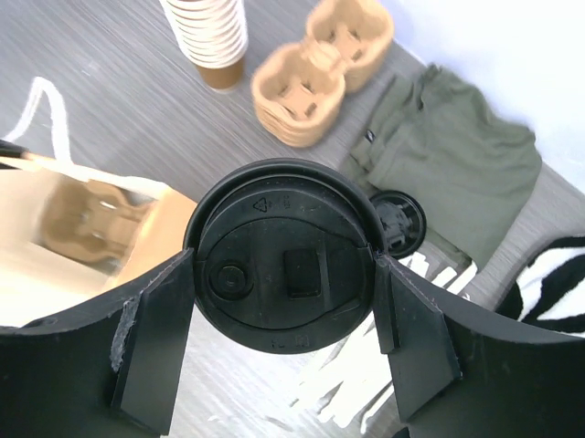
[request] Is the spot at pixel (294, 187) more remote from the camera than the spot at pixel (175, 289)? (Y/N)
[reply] Y
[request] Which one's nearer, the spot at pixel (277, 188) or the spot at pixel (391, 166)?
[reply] Going with the spot at pixel (277, 188).
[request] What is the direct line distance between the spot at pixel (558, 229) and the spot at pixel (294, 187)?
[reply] roughly 0.560 m
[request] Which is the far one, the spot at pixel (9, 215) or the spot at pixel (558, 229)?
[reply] Looks like the spot at pixel (558, 229).
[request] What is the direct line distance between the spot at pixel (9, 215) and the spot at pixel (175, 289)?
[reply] 0.384 m or so.
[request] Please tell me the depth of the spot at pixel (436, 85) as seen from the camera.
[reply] About 0.517 m.
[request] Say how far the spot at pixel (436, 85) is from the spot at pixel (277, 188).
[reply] I get 0.474 m.
